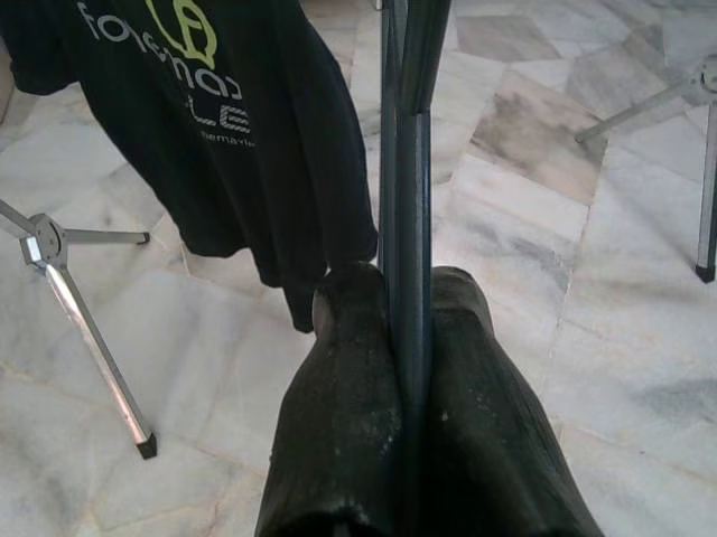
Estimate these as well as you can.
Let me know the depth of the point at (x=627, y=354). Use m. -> 0.784
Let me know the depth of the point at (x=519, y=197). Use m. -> 0.975
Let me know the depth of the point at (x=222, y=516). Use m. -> 0.667
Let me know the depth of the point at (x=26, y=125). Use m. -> 1.172
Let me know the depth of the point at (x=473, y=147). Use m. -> 1.061
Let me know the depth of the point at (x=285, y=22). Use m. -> 0.241
